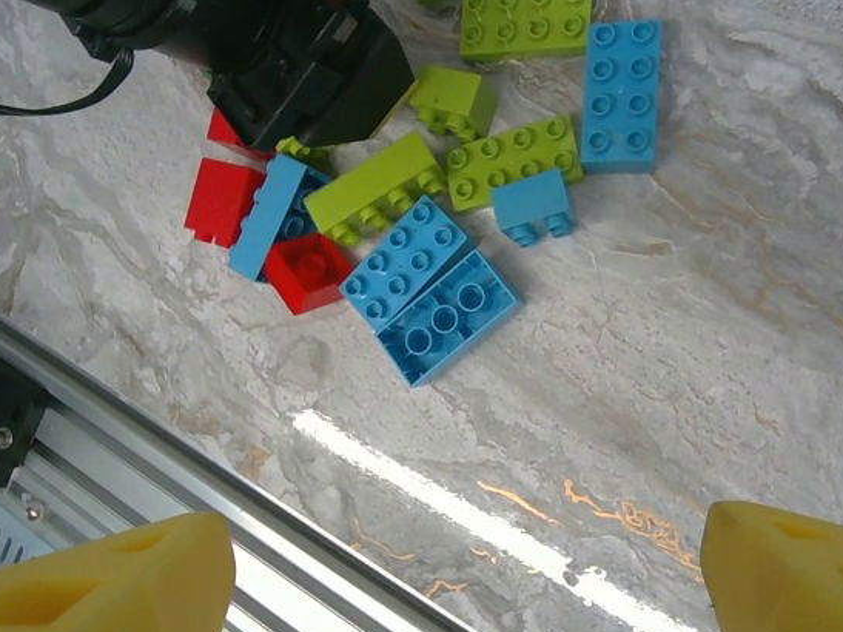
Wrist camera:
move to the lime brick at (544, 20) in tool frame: right: 40 millimeters; up: 74 millimeters; forward: 241 millimeters
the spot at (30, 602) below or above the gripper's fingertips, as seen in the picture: below
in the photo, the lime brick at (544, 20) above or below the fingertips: above
